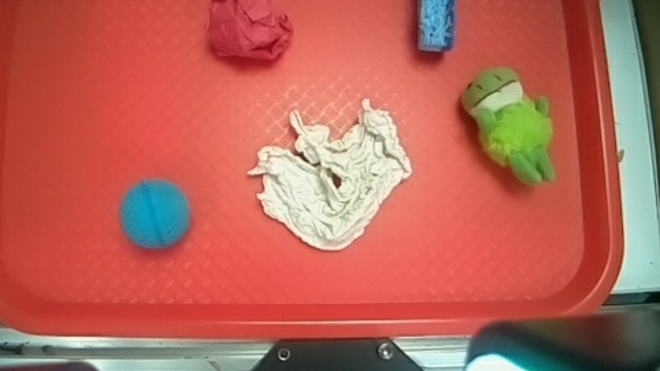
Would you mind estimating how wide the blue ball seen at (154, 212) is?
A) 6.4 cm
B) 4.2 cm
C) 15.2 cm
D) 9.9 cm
B

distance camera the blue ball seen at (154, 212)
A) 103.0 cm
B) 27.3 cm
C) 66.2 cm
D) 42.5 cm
B

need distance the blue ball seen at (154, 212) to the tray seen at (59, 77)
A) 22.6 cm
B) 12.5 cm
B

